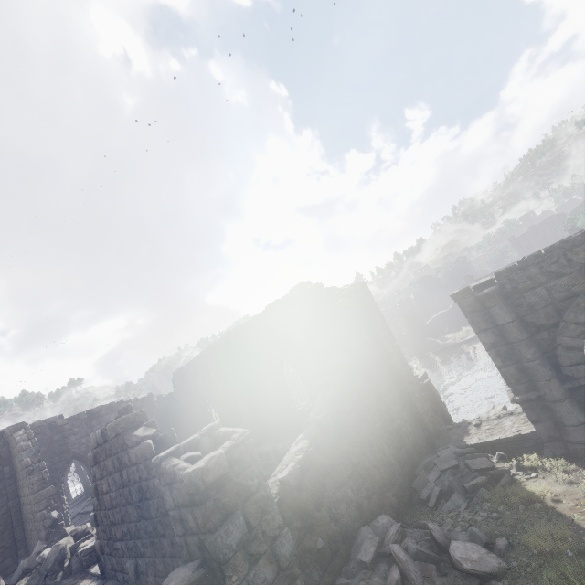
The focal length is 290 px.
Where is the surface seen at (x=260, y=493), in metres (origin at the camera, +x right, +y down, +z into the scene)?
(-0.62, 3.82, 5.57)

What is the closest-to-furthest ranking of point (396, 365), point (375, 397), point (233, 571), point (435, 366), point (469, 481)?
point (233, 571), point (469, 481), point (375, 397), point (396, 365), point (435, 366)

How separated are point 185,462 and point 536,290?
10.6 metres

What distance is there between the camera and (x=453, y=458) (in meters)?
9.77

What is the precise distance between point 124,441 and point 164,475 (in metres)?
2.47

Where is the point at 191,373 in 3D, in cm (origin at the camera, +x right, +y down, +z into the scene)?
(-753, 603, 2181)

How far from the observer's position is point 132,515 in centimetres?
728

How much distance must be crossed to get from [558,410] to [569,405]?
0.30 m

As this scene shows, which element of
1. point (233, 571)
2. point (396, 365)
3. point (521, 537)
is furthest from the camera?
point (396, 365)

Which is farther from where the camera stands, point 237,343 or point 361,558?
point 237,343

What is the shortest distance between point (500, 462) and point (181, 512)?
9564mm

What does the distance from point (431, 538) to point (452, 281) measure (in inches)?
3032

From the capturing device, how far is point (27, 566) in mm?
11656

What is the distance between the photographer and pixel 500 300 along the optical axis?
30.3ft

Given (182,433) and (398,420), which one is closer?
(398,420)

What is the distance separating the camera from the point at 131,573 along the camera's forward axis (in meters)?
7.41

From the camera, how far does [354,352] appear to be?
1127 cm

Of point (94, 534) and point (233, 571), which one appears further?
point (94, 534)

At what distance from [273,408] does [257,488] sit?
40.0ft

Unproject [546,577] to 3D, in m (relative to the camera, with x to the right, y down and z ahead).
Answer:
(4.01, 4.50, 4.62)

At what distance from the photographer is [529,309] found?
29.7 feet

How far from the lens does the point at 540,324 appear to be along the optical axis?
29.3 feet

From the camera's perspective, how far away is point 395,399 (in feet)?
38.5
